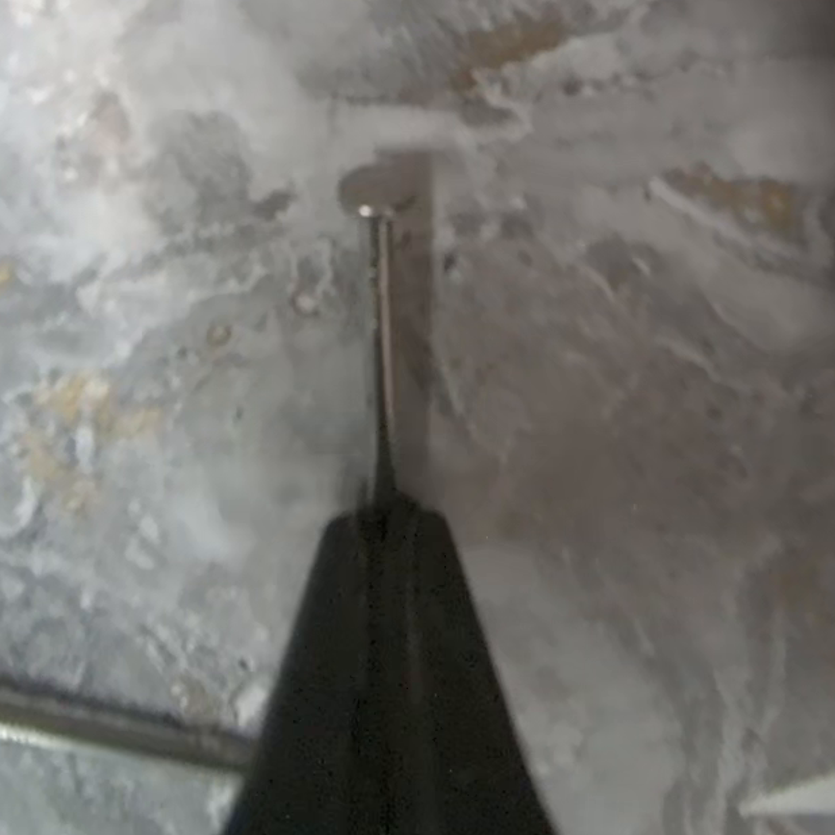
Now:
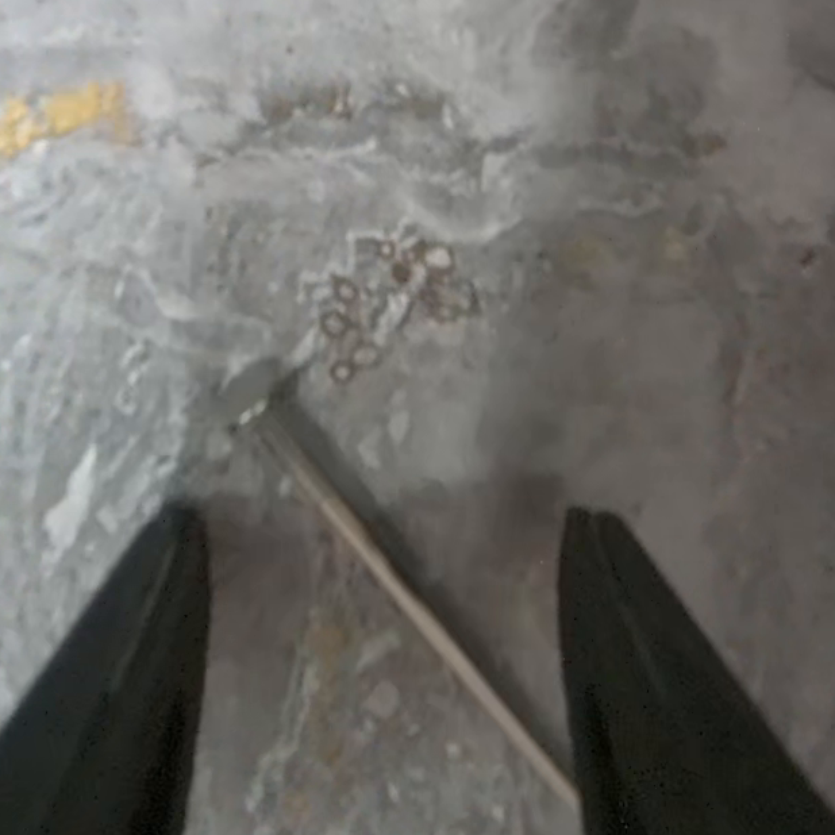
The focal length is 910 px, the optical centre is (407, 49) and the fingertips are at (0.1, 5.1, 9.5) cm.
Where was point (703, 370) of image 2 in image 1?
[404, 396]
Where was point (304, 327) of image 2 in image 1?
[18, 479]
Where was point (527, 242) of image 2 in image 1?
[163, 347]
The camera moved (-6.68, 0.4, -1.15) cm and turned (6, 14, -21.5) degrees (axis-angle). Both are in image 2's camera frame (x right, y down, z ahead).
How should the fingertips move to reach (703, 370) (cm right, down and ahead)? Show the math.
In image 1: (404, 396)
Lens distortion: small
Without the rotation = (404, 396) rotated by (-6, -14, 21.5) degrees = (15, 457)
Shift in x = 15 - 703 = -688 px
Pixels from centre = 15 - 407 = -392 px
Depth = (focal length · move right - pixels from centre · move ahead) / shift = (910 · (-6.68) - (-392) · (-1.15)) / (-688) = (-6078.8 - 450.8) / (-688) = -6529.6 / (-688) = 9.5 cm
Right of the camera ≈ 3.1 cm
Down from the camera ≈ 3.1 cm
Offset = (right, down, depth) - fingertips = (3.1, 3.1, 9.5) - (0.1, 5.1, 9.5) = (3.0, -2.0, 0.0) cm
If I closed now, would that point be between the fingertips? maybe
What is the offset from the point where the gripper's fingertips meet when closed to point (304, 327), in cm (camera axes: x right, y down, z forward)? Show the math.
In image 1: (18, 479)
Lens distortion: small
Without the rotation = (18, 479) rotated by (-6, -14, 21.5) degrees = (-505, 426)
Shift in x = -505 - 304 = -809 px
Pixels from centre = -505 - 407 = -912 px
Depth = (focal length · move right - pixels from centre · move ahead) / shift = (910 · (-6.68) - (-912) · (-1.15)) / (-809) = (-6078.8 - 1048.8) / (-809) = -7127.6 / (-809) = 8.8 cm
Right of the camera ≈ -1.0 cm
Down from the camera ≈ 2.5 cm
Offset = (right, down, depth) - fingertips = (-1.0, 2.5, 8.8) - (0.1, 5.1, 9.5) = (-1.1, -2.6, -0.7) cm
If I closed now, would that point be between the fingertips? no
